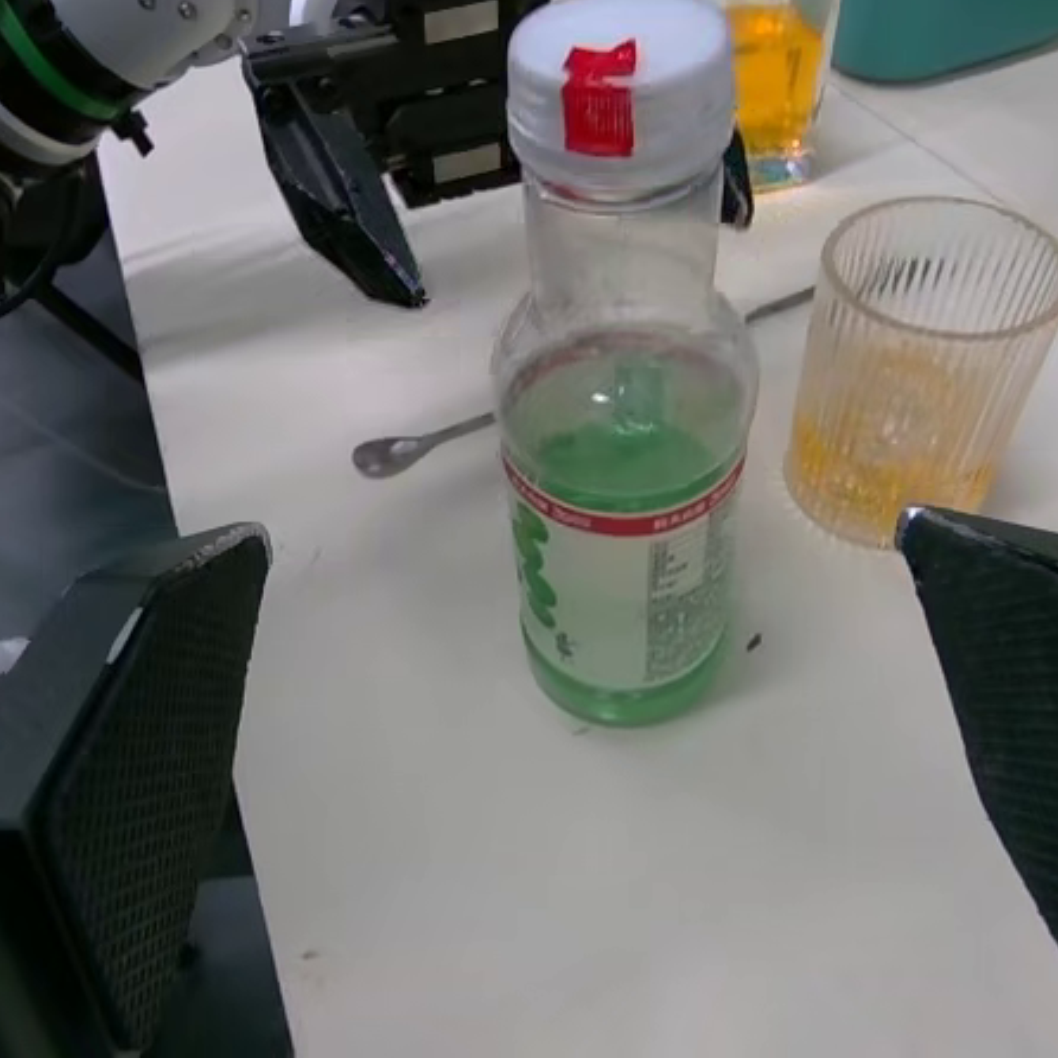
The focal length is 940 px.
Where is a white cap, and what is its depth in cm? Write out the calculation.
Pixel: (606, 122)
Edge pixels: (508, 90), (734, 90)
Span in the image = 734 − 508 = 226 px
Actual span ≈ 3.8 cm
Distance from the camera = focal length × actual span ÷ span in the image = 940 × 3.8 ÷ 226 = 15.8 cm
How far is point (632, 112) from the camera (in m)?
0.152
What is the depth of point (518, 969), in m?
0.238
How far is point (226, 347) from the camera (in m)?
0.409
